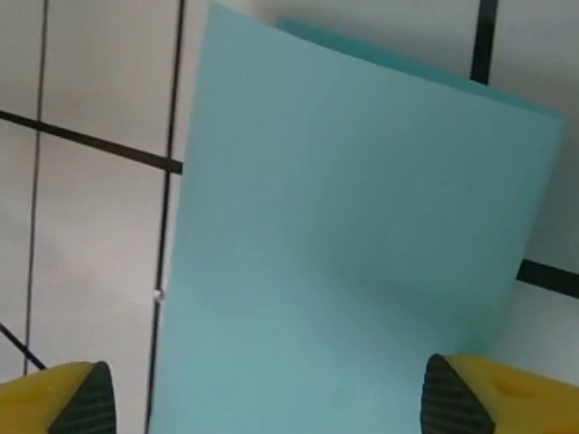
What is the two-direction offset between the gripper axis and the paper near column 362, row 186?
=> right: 19 mm, up: 10 mm
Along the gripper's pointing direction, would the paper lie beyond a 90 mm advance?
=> no
